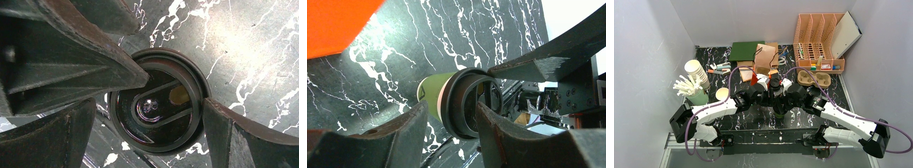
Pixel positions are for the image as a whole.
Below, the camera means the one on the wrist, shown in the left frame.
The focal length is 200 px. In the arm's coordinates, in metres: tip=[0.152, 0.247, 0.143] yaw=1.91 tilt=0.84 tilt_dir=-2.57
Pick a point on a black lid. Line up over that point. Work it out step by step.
Black lid: at (165, 117)
Going straight down, the gripper lands at: (148, 100)
Error right in the picture ≈ 0.012 m
Error up in the picture ≈ -0.013 m
Picture right, in the arm's axes = (cos(yaw), sin(yaw)) = (cos(1.91), sin(1.91)) = (-0.333, 0.943)
Picture up, in the arm's axes = (-sin(yaw), cos(yaw)) = (-0.943, -0.333)
Move = error right × picture right + error up × picture up = 0.012 × (-0.333, 0.943) + (-0.013) × (-0.943, -0.333) = (0.008, 0.016) m
Target = tip + move = (0.152, 0.247) + (0.008, 0.016) = (0.160, 0.263) m
Length of the move = √(0.008² + 0.016²) = 0.018 m
Already lined up (within 0.02 m)? 0.018 < 0.02, so yes
